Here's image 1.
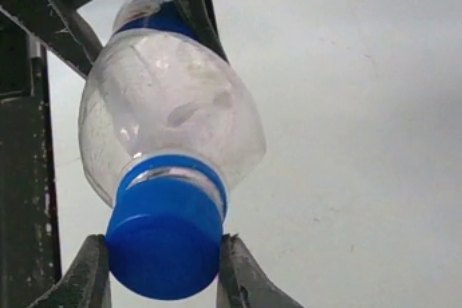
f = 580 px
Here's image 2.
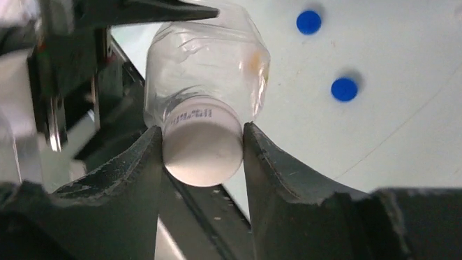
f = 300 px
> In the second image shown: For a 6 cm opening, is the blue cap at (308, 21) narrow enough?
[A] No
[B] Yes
[B] Yes
